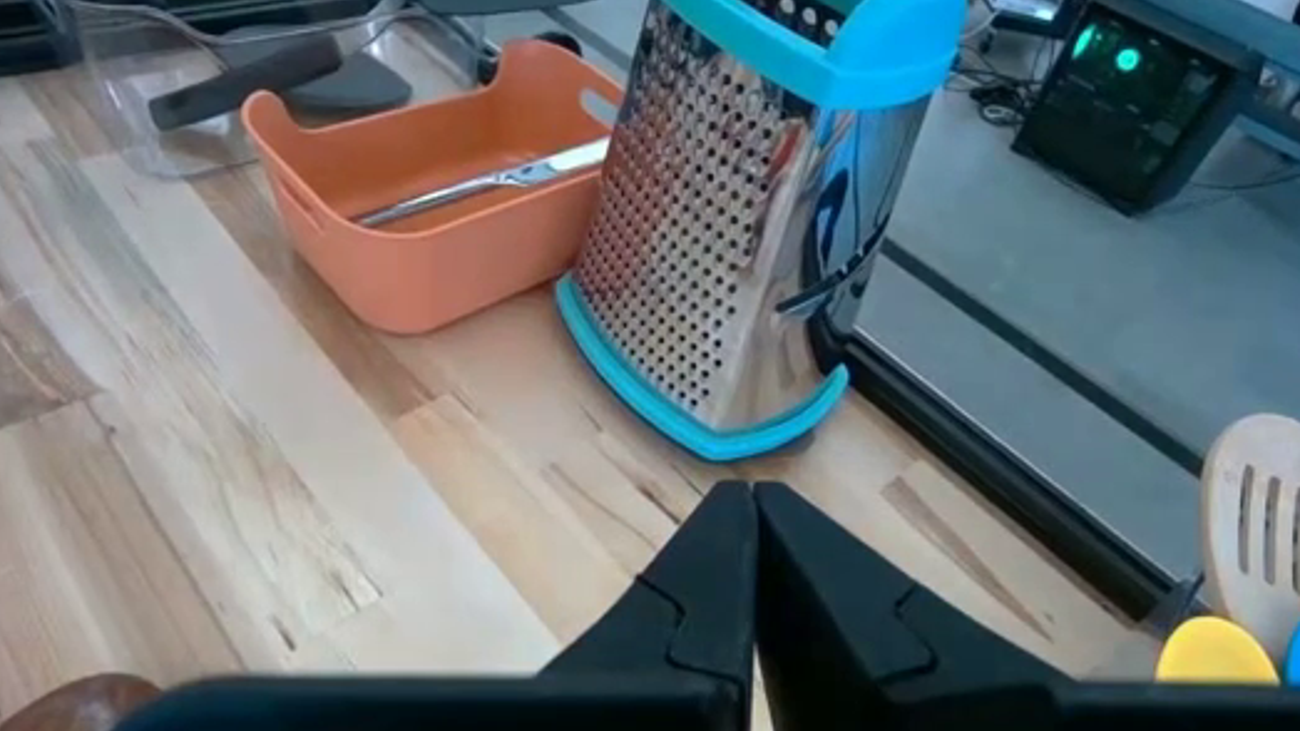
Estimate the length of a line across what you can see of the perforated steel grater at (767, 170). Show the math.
Physical span ≈ 12.6 cm
Edge pixels: (617, 126), (892, 207)
Apparent span = √((892 - 617)² + (207 - 126)²) = 287 px
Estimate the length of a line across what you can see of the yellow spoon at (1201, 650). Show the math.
Physical span ≈ 3.2 cm
Edge pixels: (1164, 650), (1263, 650)
Apparent span = 1263 - 1164 = 99 px
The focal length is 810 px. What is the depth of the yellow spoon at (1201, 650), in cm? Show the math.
Depth = focal length · physical span / apparent span = 810 · 3.2 / 99 = 26.2 cm
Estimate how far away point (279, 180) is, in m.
0.390
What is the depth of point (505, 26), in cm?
53.8
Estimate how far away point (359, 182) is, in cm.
47.7
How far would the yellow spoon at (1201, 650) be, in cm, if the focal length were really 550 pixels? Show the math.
Depth = focal length · physical span / apparent span = 550 · 3.2 / 99 = 17.8 cm
